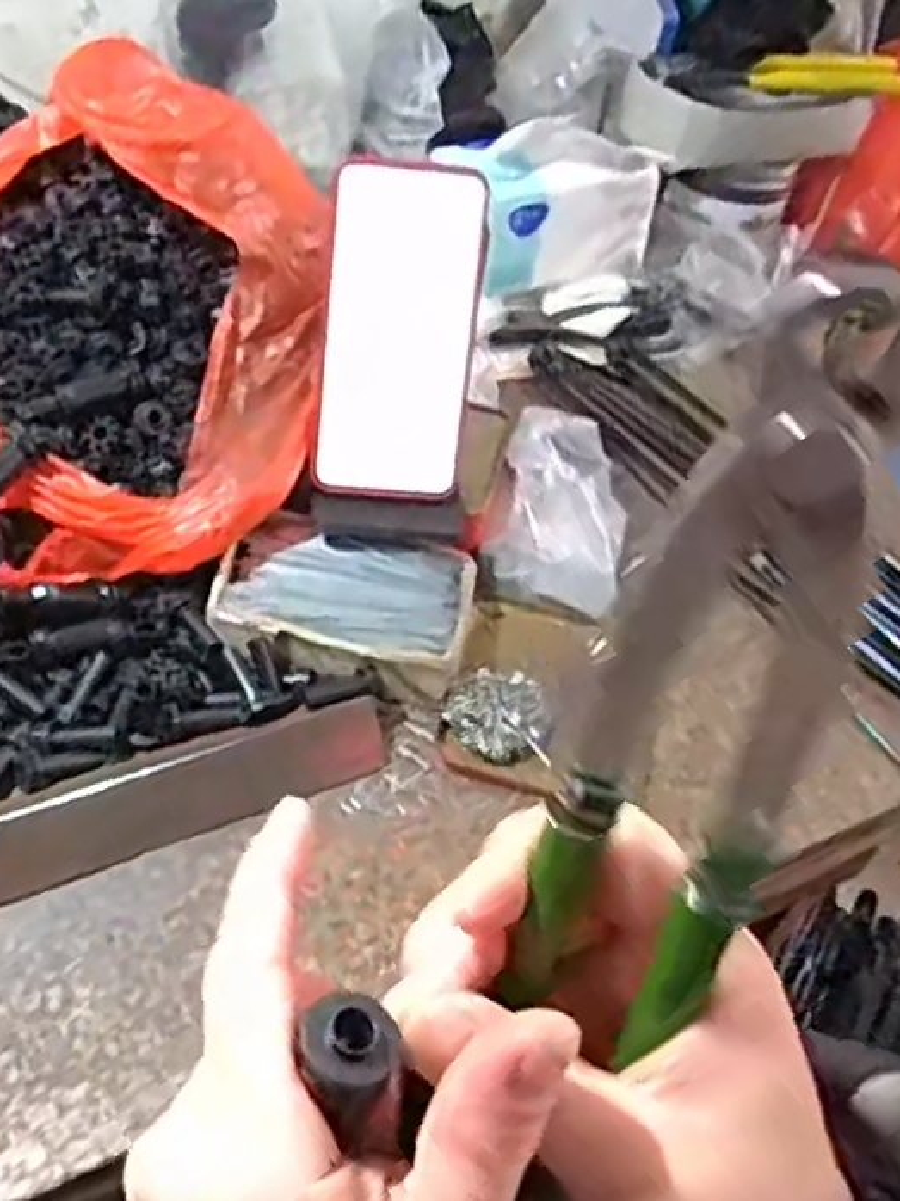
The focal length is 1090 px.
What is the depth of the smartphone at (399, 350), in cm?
54.8
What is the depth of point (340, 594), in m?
0.544
